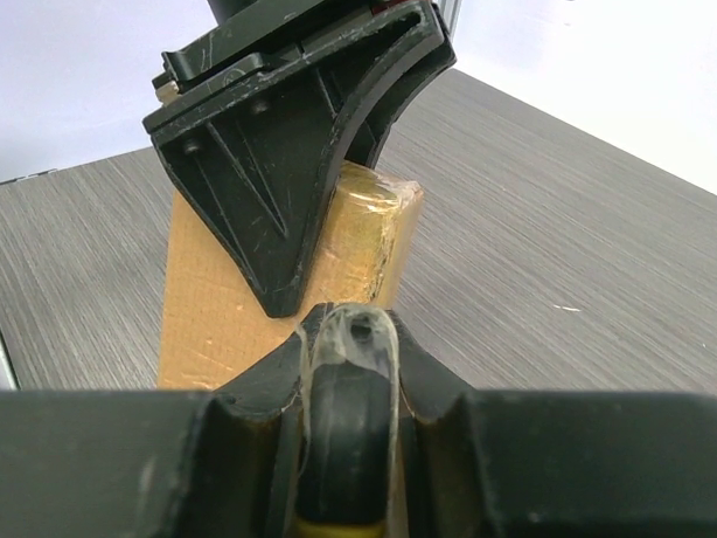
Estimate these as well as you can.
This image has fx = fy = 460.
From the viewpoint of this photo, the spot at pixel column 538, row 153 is 0.583m away.
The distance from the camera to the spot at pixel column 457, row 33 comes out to 0.784m.
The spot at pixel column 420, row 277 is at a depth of 0.402m.
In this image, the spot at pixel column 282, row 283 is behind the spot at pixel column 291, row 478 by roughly 0.112m.
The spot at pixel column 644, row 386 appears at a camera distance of 0.340m.
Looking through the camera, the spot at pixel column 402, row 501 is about 0.064m away.
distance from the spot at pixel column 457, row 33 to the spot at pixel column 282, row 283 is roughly 0.766m
